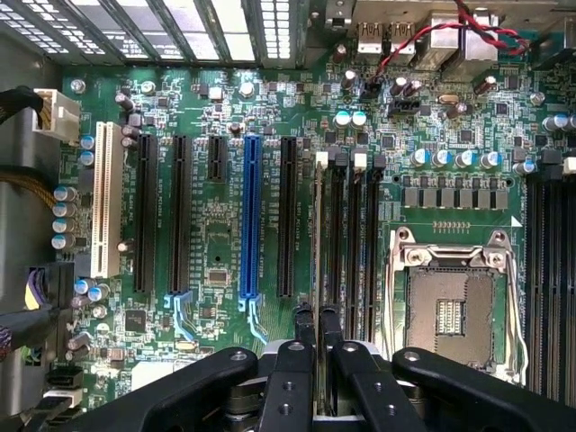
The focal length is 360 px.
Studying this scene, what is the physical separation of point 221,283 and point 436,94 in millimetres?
168

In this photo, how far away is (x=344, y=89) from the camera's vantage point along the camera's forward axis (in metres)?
0.207

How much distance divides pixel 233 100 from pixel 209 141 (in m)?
0.031

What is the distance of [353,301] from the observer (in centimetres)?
20.1

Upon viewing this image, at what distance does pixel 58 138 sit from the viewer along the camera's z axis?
195 mm

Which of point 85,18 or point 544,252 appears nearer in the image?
point 85,18

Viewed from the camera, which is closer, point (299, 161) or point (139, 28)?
point (139, 28)

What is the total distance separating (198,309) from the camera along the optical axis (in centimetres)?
20.5

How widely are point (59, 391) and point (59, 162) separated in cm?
13.1

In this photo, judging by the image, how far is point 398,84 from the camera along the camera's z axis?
0.195 metres

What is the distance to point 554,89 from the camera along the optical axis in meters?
0.207

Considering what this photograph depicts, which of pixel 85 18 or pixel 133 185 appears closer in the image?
pixel 85 18

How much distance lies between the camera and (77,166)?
206 mm

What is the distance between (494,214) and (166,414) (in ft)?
0.655

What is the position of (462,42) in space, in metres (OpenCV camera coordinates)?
(0.090, -0.091, 0.180)

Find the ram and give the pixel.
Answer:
(316, 225)

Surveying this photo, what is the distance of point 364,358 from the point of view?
0.105 metres

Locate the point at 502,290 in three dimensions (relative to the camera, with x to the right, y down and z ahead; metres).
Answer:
(0.125, 0.041, 0.204)
